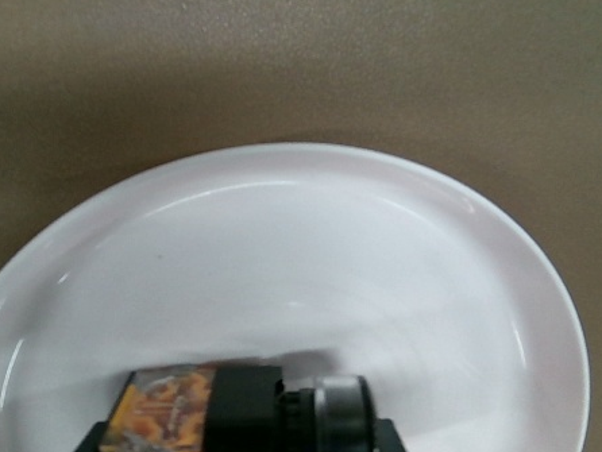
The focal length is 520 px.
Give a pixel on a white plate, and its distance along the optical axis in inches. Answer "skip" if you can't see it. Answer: <249, 232>, 5 inches
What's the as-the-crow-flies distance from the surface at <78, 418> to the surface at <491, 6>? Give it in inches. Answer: 6 inches
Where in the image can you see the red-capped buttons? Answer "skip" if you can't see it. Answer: skip
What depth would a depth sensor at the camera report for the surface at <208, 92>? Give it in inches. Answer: 5 inches
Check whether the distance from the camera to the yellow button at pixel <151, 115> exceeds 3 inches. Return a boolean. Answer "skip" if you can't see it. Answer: skip
